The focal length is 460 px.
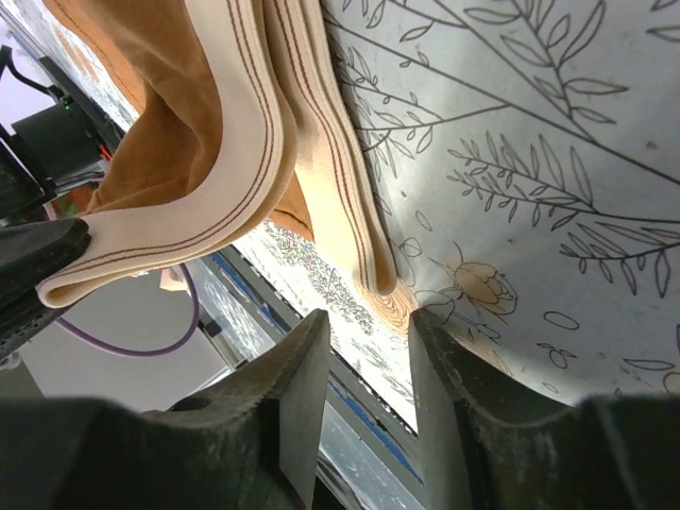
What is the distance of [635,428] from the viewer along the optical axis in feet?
0.099

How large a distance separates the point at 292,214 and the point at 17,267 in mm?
87

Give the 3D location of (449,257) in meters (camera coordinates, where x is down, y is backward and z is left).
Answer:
(0.001, -0.115, -0.028)

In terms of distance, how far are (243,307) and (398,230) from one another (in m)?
0.327

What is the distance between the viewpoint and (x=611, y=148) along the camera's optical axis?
64 mm

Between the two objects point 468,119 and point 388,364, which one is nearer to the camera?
point 468,119

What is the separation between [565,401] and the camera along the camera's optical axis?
111mm

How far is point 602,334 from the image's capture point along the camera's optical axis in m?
0.087

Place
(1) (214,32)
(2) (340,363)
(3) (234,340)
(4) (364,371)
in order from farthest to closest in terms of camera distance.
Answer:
(3) (234,340), (2) (340,363), (4) (364,371), (1) (214,32)

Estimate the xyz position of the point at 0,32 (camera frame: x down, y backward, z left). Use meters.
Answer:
(-0.302, -0.655, 0.459)

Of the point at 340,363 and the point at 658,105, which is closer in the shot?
the point at 658,105

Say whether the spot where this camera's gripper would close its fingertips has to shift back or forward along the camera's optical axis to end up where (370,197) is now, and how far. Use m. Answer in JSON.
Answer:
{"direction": "back", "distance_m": 0.024}

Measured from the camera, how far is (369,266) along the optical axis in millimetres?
143

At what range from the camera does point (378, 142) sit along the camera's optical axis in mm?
110

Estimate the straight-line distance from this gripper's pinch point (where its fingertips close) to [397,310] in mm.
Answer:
17

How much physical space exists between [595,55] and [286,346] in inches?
3.27

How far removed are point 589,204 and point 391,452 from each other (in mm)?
271

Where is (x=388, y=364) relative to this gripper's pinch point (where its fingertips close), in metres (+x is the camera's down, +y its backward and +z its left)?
(0.030, -0.059, -0.012)

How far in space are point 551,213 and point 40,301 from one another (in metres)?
0.120

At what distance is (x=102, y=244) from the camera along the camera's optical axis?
0.411ft

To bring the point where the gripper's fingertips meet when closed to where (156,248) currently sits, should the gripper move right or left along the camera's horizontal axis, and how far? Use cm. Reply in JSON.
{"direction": "left", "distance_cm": 5.8}

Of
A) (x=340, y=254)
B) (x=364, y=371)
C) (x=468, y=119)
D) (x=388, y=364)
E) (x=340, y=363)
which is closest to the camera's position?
(x=468, y=119)

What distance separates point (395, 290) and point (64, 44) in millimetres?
368

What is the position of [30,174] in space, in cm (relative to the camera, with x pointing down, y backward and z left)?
(-7.5, -45.1, 29.1)

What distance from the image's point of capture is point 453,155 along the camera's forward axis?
92 mm

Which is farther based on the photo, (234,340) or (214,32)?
(234,340)

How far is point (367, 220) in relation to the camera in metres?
0.130
